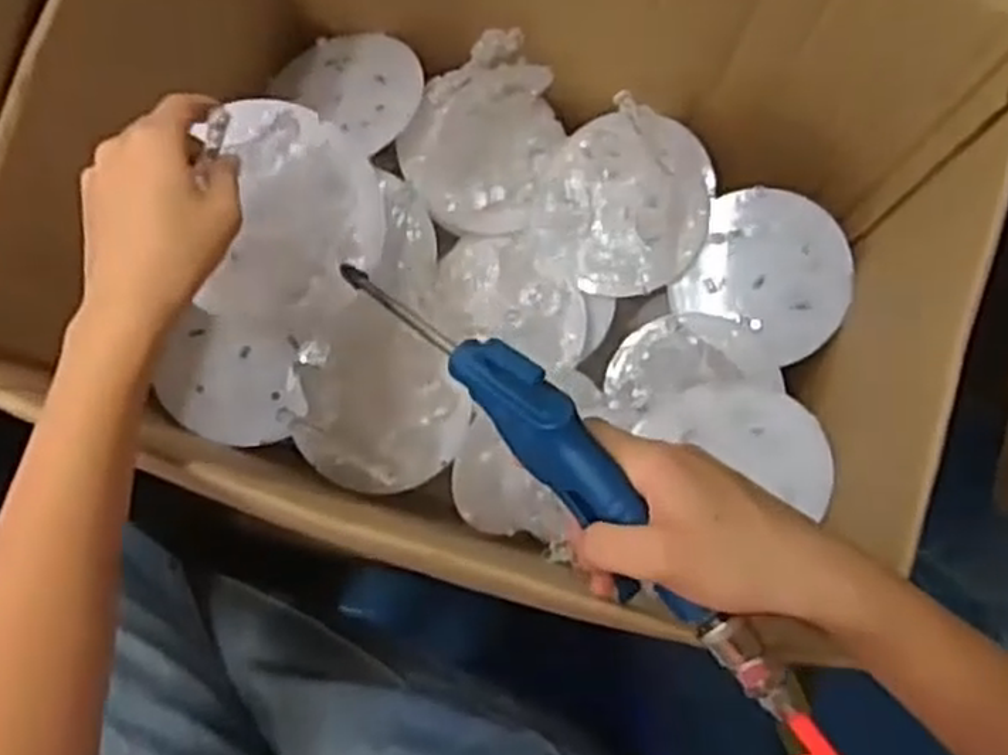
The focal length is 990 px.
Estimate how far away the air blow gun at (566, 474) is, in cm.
40.7
